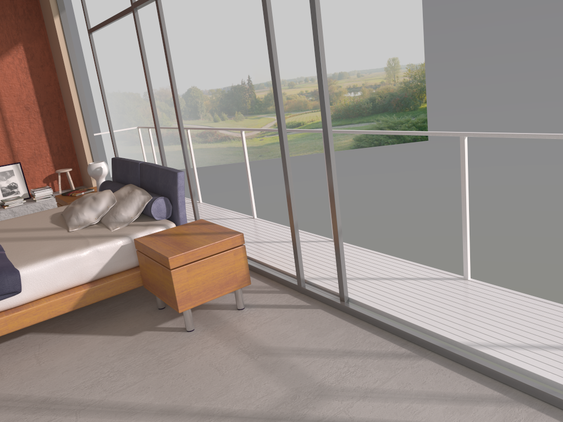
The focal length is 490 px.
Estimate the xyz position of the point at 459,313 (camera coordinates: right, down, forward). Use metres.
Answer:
(1.07, 0.61, 2.92)

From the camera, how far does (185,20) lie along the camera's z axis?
894 inches

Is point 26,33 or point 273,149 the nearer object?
point 26,33

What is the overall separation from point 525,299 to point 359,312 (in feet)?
3.32

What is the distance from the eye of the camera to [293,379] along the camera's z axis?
8.60ft

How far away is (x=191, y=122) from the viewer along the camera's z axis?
24.0m

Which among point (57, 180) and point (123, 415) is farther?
point (57, 180)

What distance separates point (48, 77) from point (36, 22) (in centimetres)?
78

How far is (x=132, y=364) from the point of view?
117 inches

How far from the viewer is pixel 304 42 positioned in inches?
893

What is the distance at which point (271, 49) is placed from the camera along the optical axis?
316cm

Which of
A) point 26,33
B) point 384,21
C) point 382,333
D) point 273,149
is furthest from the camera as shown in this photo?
point 273,149

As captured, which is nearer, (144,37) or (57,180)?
(57,180)

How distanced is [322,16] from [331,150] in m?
21.2

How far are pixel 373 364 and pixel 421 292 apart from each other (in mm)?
789

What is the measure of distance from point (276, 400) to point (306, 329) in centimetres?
69

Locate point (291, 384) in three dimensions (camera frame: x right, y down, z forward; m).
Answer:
(0.05, 0.92, 2.58)

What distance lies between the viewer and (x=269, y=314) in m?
3.37

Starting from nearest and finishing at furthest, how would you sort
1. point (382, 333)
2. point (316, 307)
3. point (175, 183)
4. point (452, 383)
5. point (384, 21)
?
point (452, 383) < point (382, 333) < point (316, 307) < point (175, 183) < point (384, 21)

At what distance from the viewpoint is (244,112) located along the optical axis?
23.7 meters

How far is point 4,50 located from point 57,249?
4.87 metres

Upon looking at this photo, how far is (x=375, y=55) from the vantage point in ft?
74.4

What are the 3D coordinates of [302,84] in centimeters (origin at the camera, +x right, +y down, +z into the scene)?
(98, -603, 2319)
